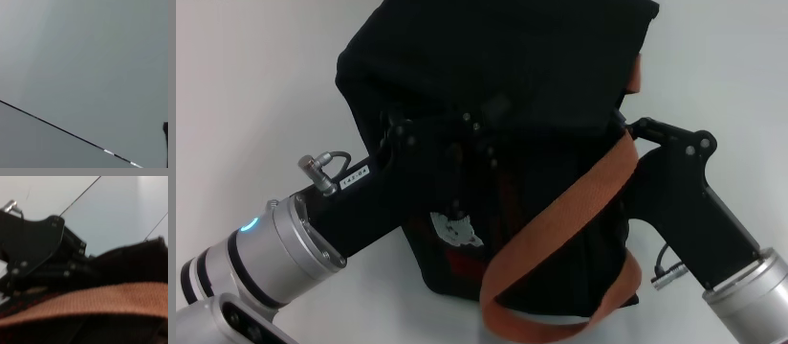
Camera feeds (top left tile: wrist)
The actual distance between the surface at 105,15 and the surface at 38,56 is close to 187mm.
The actual distance between the surface at 115,41 and the surface at 113,167 is close to 267mm.
The actual distance between the surface at 19,72 and the surface at 161,7 is close to 367mm.
The distance from the camera to the surface at 105,15 is 848mm.
From the lens, the surface at 115,41 is about 851mm away.
In this image, the depth of the surface at 19,72 is roughly 956mm.
The camera sees the surface at 113,167 at a depth of 866mm.
